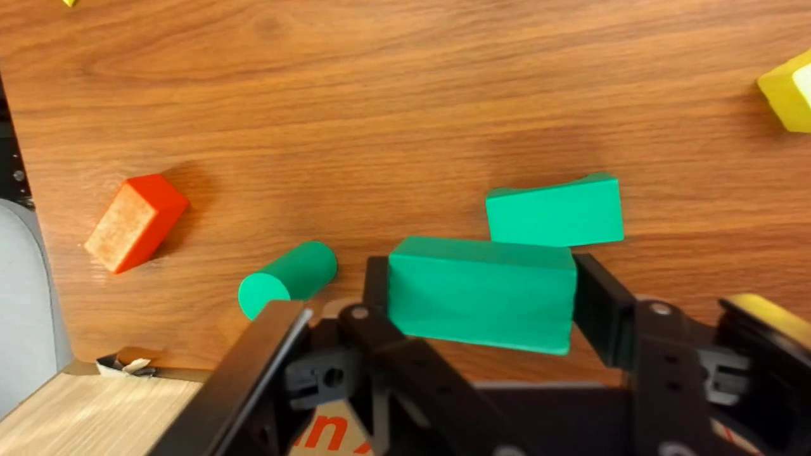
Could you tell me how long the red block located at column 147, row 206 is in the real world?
0.07 m
